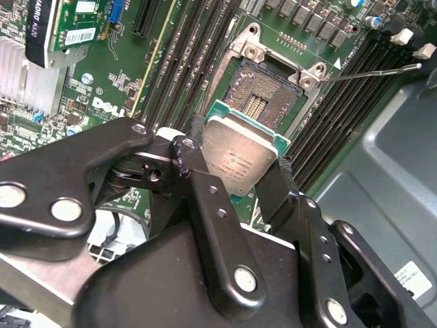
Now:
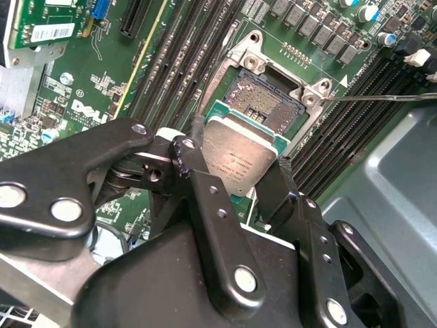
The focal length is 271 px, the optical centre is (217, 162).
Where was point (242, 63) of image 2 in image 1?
[243, 54]
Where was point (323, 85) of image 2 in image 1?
[318, 68]
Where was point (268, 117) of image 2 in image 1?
[270, 101]
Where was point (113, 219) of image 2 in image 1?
[132, 207]
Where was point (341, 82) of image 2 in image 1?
[334, 64]
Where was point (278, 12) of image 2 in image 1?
[273, 5]
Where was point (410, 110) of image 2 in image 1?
[400, 86]
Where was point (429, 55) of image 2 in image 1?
[412, 33]
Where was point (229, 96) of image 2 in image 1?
[233, 84]
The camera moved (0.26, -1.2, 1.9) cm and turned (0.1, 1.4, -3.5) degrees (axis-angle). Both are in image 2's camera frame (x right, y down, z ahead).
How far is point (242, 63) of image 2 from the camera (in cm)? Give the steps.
Match in image 1: (243, 54)
Lens distortion: small
With the camera's turn undone = (243, 54) rotated by (-0.1, -1.4, 3.5) degrees = (243, 56)
Shift in y = 56 - 63 = -7 px, too small to triangulate
Depth ≈ 16.7 cm
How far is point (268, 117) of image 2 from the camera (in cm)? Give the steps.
Match in image 1: (270, 101)
Lens distortion: small
With the camera's turn undone = (270, 101) rotated by (-0.1, -1.4, 3.5) degrees = (267, 105)
Shift in y = 105 - 117 = -12 px
Pixels from centre = 105 - 162 = -57 px
Depth = (focal length × move down - pixels from centre × move ahead) / shift = (271 × (-1.2) - (-57) × 1.9) / (-12) = (-325.2 - (-108.3)) / (-12) = -216.9 / (-12) = 18.1 cm
